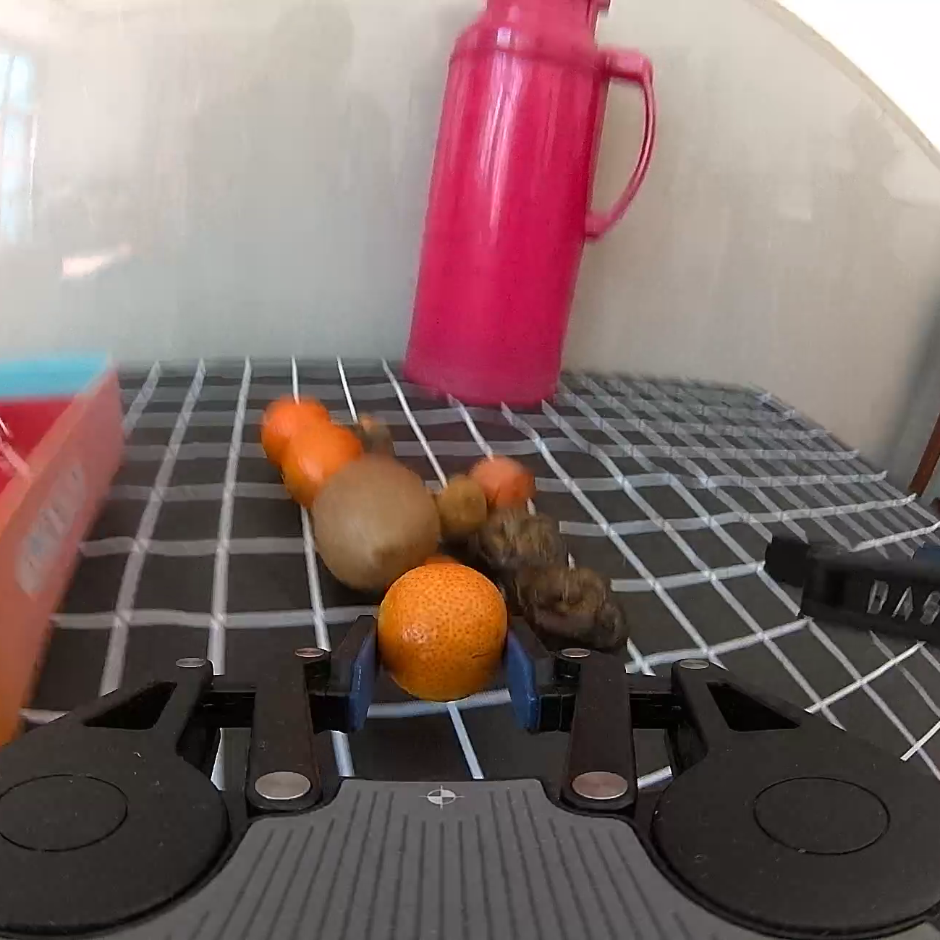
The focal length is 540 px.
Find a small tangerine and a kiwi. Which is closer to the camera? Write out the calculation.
Small tangerine: at (443, 633), depth ≈ 13.1 cm
Kiwi: at (376, 532), depth ≈ 18.5 cm
Compare the depths: 13.1 < 18.5
Answer: small tangerine
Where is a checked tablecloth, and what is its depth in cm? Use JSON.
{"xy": [695, 506], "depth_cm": 32.1}
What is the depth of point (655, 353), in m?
0.577
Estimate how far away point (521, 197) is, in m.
0.346
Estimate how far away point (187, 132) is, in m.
0.344
